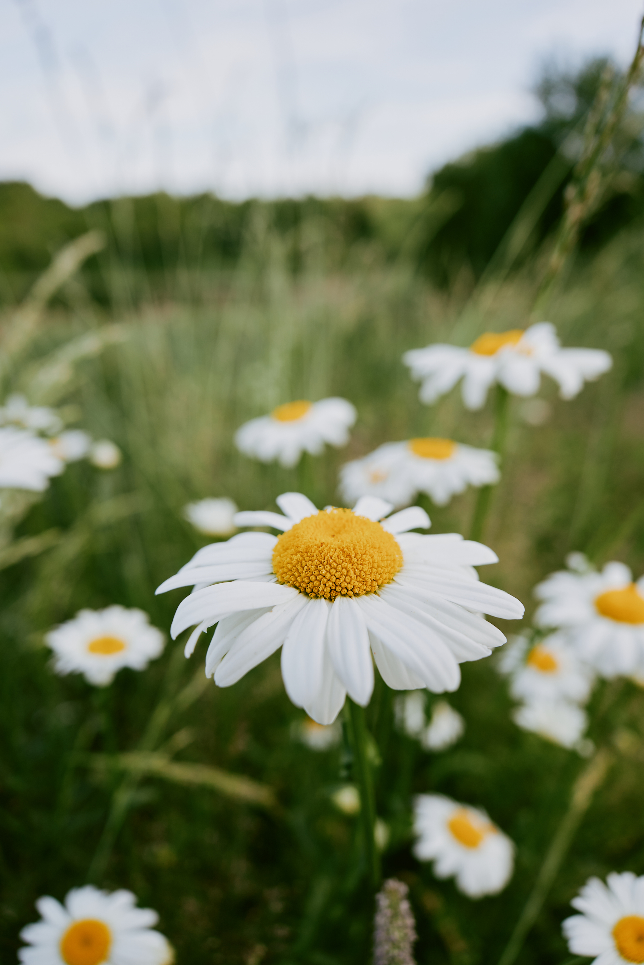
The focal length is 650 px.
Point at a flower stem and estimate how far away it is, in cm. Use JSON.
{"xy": [364, 788], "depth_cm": 9.8}
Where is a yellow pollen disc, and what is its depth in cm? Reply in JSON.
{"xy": [336, 555], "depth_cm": 9.2}
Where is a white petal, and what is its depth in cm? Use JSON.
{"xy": [227, 602], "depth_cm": 8.7}
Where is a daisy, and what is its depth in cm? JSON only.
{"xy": [342, 603], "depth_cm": 8.9}
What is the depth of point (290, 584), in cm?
9.4
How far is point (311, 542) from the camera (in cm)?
9.3
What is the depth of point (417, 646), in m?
0.082
